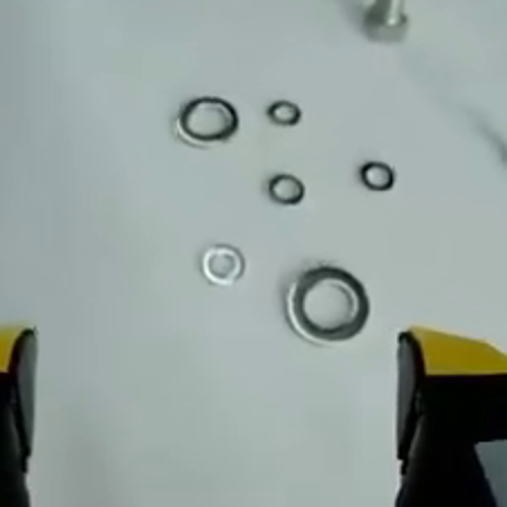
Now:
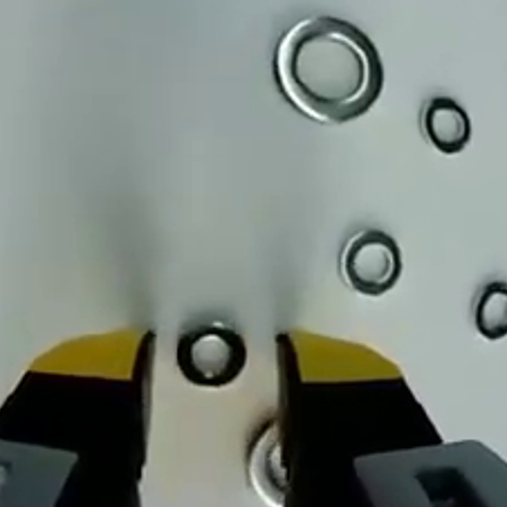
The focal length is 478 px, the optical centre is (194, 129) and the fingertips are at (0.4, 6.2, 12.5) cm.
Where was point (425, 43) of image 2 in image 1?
[251, 78]
